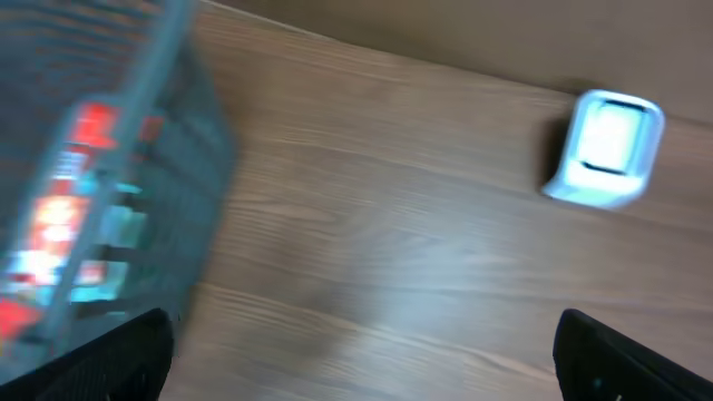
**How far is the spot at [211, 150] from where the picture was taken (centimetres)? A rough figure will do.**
38 cm

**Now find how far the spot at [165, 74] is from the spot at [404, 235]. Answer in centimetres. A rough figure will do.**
34 cm

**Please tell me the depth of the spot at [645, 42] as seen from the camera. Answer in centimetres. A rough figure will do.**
41 cm

